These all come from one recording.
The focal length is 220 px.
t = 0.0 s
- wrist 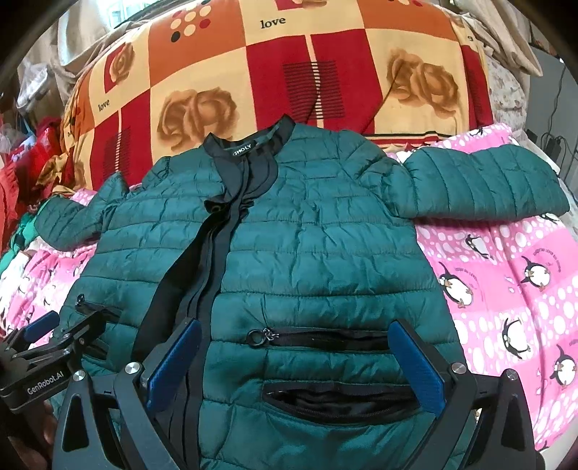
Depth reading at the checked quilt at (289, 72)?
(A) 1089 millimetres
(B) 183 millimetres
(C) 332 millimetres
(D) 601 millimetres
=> (C)
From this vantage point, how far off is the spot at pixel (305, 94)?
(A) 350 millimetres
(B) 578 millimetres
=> (A)
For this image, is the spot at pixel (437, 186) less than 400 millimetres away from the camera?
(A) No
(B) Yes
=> (B)
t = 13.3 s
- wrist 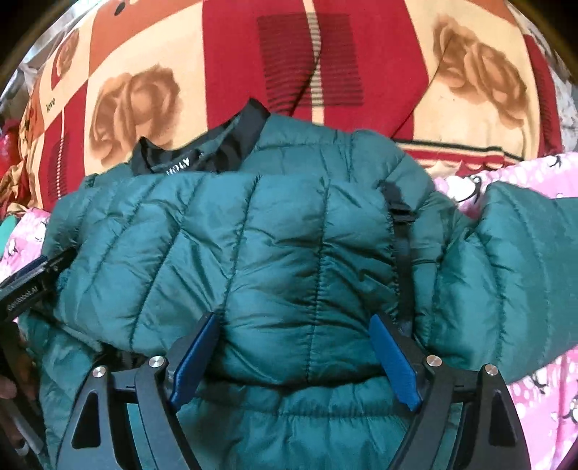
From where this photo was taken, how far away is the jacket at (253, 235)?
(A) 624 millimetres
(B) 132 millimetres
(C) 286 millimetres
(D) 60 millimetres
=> (B)
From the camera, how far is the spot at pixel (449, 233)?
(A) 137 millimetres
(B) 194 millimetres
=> (A)
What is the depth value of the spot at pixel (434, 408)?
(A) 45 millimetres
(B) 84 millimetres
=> (A)
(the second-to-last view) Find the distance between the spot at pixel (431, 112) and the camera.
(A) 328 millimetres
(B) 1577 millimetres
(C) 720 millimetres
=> (A)
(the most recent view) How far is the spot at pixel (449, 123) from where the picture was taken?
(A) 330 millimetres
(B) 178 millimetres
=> (B)
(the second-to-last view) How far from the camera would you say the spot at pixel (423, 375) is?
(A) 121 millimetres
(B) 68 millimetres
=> (B)
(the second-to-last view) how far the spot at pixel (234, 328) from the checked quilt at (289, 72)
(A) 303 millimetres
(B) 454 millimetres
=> (B)
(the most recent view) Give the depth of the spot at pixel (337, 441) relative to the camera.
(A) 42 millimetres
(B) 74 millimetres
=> (B)
